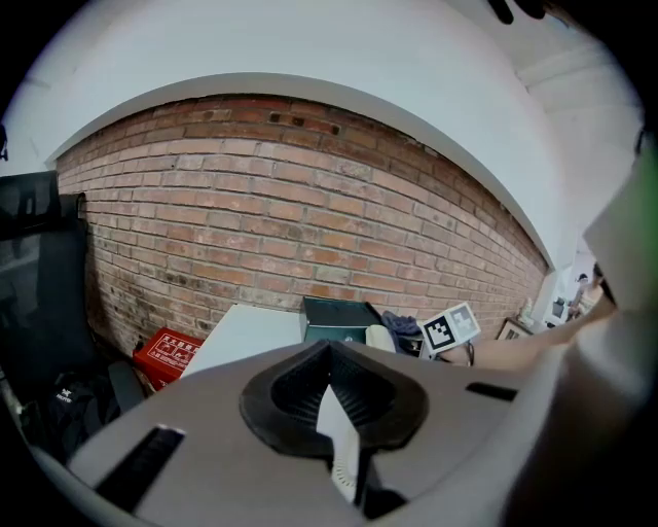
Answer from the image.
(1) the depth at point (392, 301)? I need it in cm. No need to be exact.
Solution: around 58 cm
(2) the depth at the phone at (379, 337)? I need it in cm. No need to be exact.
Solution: around 35 cm
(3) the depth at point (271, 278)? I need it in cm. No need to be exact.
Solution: around 49 cm
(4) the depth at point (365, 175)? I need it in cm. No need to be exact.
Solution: around 45 cm
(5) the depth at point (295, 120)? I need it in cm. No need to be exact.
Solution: around 38 cm
